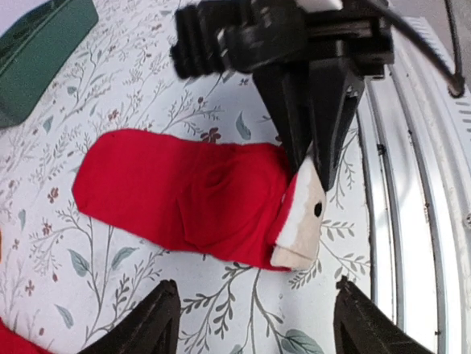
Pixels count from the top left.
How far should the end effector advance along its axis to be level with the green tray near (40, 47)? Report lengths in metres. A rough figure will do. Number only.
0.28
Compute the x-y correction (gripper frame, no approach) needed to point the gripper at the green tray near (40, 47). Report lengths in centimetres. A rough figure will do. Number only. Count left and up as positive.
(+33, +10)
